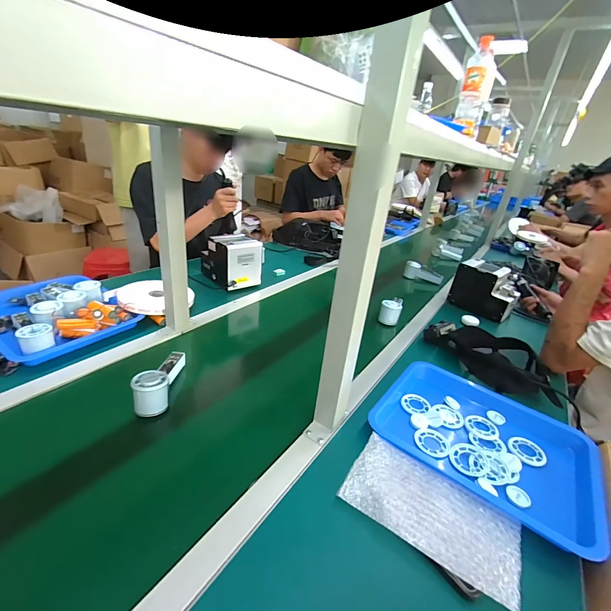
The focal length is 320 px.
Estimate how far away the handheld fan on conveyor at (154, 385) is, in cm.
60.4
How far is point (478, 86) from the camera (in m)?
0.84
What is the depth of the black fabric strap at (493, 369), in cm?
76.3
